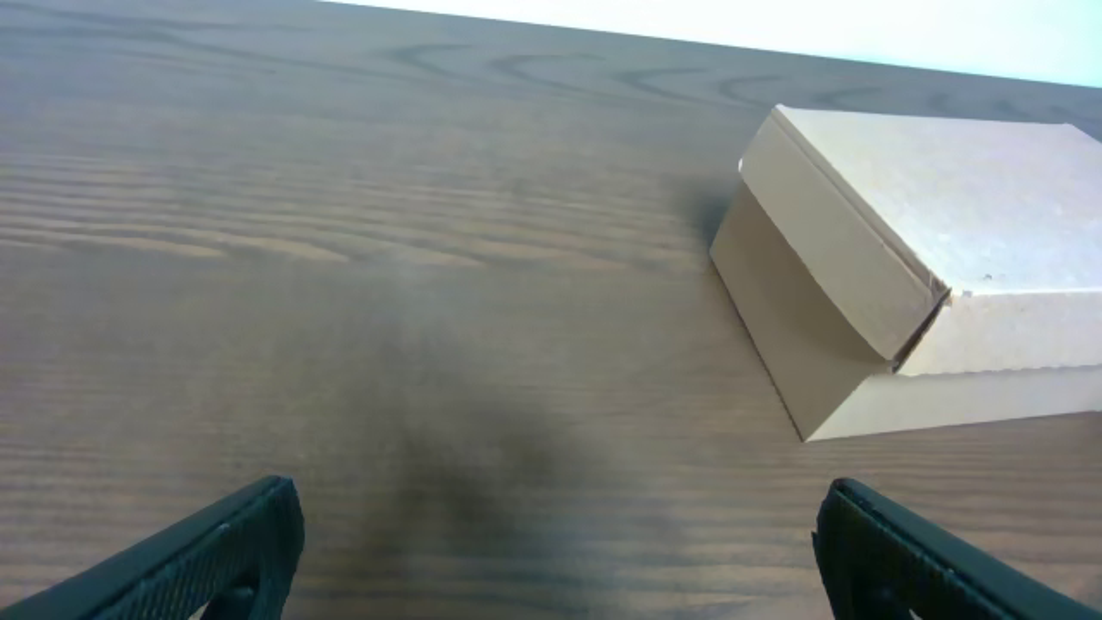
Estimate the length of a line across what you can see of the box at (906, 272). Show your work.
Actual span ≈ 15.6 cm
Endpoints: (906, 117), (906, 427)
Span in pixels = 427 − 117 = 310 px
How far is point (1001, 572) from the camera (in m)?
0.06
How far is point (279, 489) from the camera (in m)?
0.10
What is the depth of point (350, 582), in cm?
19.8
